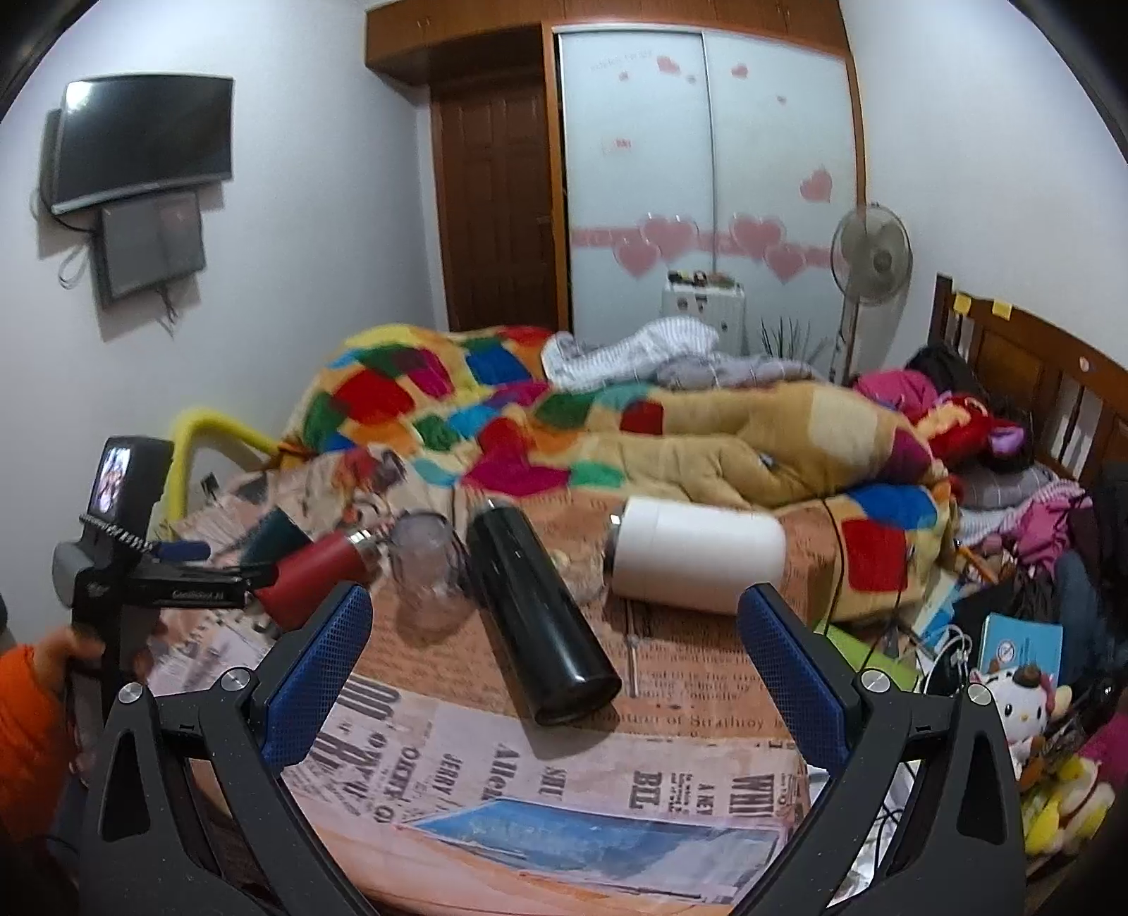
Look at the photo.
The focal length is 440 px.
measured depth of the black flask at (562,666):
25 cm
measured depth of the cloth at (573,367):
104 cm
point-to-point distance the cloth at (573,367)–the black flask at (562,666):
87 cm
